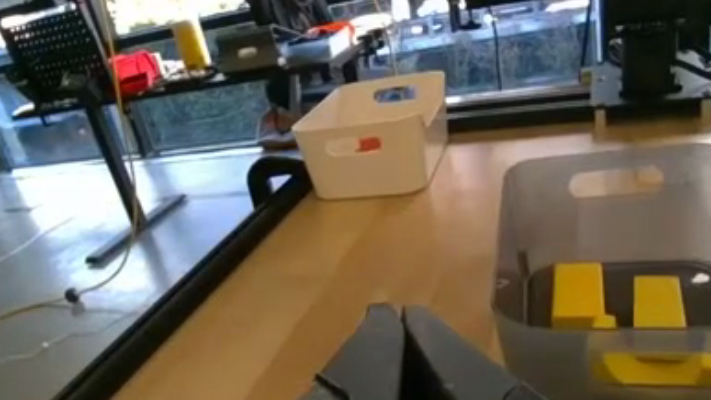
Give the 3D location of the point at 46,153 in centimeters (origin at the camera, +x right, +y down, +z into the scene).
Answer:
(-265.3, -40.2, 507.4)

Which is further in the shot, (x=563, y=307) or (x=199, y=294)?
(x=199, y=294)

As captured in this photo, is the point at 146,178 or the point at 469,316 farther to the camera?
the point at 146,178

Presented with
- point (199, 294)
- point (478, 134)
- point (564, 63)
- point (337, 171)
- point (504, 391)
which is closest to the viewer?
point (504, 391)

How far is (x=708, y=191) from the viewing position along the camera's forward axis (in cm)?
38.9

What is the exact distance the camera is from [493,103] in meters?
0.825

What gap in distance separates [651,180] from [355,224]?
10.88 inches

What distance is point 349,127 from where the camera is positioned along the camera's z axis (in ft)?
2.009

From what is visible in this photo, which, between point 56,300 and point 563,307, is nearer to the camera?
point 563,307

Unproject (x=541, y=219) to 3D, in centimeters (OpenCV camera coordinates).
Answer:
(13.3, 1.4, 42.7)

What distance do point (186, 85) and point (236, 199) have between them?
3.959 ft

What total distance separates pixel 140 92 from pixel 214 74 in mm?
402

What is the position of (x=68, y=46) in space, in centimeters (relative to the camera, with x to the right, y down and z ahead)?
(-117.8, -63.0, 244.7)

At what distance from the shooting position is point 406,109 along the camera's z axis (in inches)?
30.58

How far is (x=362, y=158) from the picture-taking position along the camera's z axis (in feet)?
2.037

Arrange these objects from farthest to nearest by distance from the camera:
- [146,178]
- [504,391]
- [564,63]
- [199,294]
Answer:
[146,178]
[564,63]
[199,294]
[504,391]

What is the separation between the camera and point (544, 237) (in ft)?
1.419

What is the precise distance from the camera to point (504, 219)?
386 mm

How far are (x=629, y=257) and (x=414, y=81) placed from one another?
411 mm

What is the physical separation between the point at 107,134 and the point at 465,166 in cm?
283.5

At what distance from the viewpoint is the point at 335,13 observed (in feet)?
12.618

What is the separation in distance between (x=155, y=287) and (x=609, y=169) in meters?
2.527

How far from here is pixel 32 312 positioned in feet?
8.736
